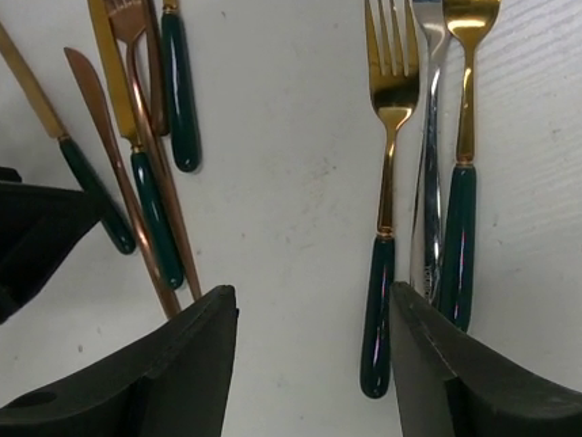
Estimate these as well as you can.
### What's the straight distance from the surface at (303, 284) over to the surface at (452, 280)?
A: 6.3 inches
B: 3.2 inches
B

### Looking at this photo, what's the depth of the surface at (191, 64)?
A: 5.9 inches
B: 11.6 inches
C: 3.0 inches
B

### The surface at (40, 377) — depth?
A: 15.8 inches
B: 30.1 inches
C: 57.3 inches
A

### Say which is more distant from the camera: the surface at (156, 109) or the surface at (452, 280).
A: the surface at (156, 109)
B: the surface at (452, 280)
A

